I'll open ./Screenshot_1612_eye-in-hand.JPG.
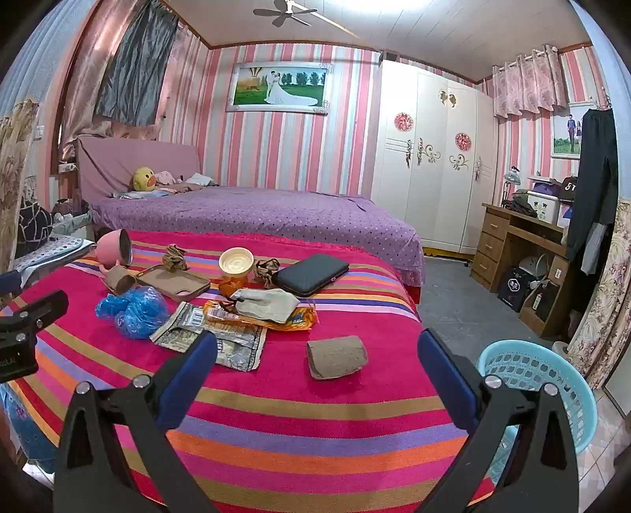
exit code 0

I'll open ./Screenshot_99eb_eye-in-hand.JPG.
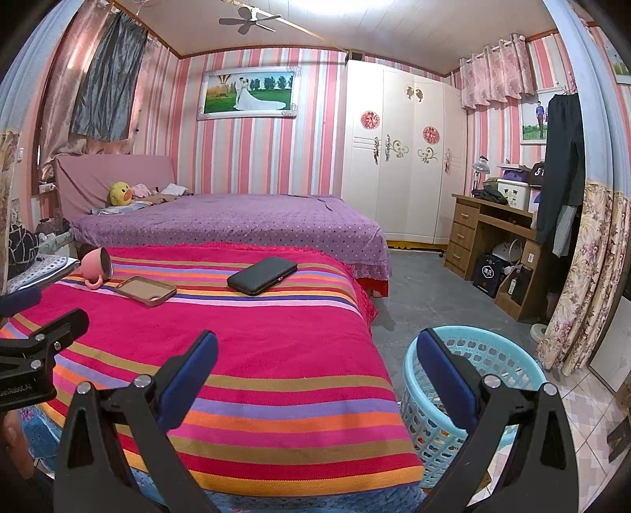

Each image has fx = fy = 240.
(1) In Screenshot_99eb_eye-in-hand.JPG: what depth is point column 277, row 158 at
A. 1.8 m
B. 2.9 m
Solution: B. 2.9 m
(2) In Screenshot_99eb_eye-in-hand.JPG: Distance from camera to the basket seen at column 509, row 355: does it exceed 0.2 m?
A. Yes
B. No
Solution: A. Yes
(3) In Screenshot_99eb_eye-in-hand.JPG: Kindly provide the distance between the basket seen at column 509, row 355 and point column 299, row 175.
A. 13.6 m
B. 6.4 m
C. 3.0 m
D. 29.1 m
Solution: C. 3.0 m
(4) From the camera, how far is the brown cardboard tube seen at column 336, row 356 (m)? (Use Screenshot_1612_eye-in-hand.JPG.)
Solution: 0.2 m
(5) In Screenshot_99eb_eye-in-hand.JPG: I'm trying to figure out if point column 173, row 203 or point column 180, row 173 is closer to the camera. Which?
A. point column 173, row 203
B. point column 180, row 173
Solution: A. point column 173, row 203
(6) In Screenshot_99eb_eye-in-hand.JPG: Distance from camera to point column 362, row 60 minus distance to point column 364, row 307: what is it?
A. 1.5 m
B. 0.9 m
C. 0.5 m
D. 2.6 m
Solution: A. 1.5 m
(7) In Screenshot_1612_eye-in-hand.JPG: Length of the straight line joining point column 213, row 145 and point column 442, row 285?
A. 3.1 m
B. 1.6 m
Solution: A. 3.1 m
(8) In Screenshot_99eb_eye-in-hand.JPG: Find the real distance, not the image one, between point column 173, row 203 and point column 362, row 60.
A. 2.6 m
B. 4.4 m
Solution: A. 2.6 m
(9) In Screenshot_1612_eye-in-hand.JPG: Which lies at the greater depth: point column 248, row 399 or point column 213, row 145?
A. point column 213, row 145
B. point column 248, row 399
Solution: A. point column 213, row 145
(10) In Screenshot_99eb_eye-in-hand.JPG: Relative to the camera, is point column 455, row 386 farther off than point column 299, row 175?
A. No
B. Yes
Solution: A. No
